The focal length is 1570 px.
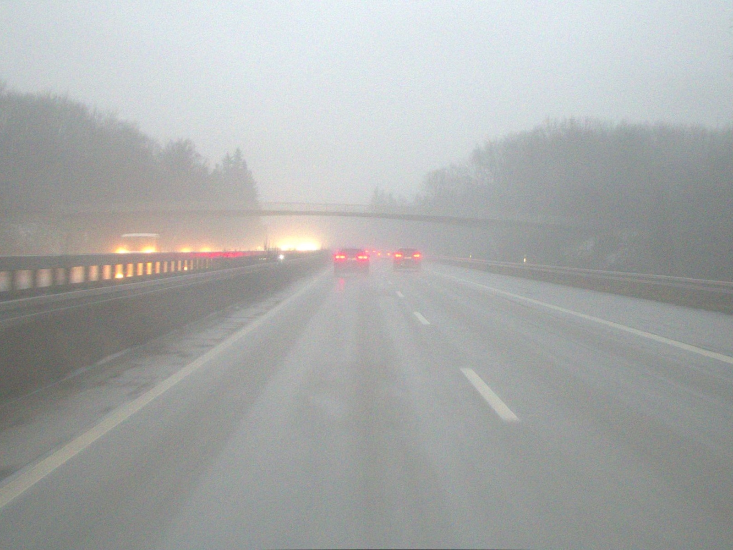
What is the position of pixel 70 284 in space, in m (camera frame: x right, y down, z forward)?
(-4.24, 0.13, 22.56)

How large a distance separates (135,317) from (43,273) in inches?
68.8

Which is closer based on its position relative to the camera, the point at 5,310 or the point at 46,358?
the point at 46,358

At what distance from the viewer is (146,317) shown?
2241 centimetres

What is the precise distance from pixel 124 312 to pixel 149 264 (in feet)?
26.8

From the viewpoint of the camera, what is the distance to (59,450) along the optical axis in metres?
11.3

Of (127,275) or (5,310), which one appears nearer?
(5,310)

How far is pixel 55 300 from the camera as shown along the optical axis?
21753 mm

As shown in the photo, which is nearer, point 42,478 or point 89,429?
point 42,478

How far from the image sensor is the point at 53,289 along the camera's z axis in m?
21.6

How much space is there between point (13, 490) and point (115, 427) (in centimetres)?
376

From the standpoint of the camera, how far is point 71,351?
644 inches

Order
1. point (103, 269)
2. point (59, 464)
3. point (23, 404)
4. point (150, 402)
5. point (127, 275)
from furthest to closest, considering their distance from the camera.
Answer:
1. point (127, 275)
2. point (103, 269)
3. point (150, 402)
4. point (23, 404)
5. point (59, 464)

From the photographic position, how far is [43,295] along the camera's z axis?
20.8 metres

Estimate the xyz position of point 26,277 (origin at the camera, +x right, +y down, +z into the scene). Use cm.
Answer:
(-430, 3, 1993)

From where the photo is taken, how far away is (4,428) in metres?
13.1

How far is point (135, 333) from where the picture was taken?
21.8 meters

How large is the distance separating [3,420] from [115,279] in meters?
13.8

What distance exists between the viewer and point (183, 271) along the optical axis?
118 ft

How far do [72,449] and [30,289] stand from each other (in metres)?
9.13

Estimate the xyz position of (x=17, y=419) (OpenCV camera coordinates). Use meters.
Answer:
(-2.93, 1.20, 13.22)

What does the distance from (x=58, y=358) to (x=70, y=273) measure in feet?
23.3

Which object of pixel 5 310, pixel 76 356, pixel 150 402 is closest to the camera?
pixel 150 402
